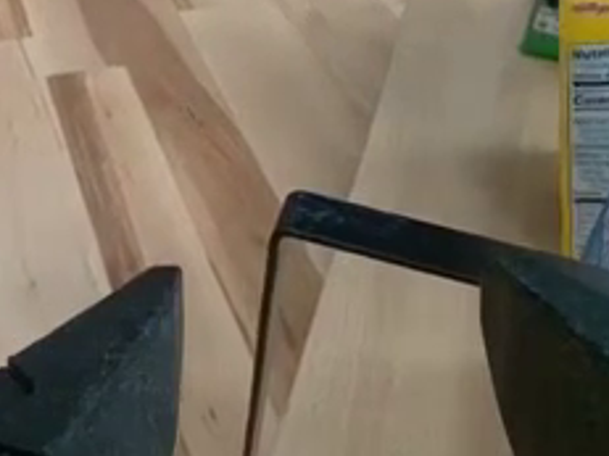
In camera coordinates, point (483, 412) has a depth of 11.4 in.
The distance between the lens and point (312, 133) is 17.7 in.
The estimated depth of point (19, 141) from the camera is 16.5 in.
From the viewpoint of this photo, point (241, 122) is 17.7 in away.
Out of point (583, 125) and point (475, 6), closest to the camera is point (583, 125).
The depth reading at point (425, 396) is 11.5 in.
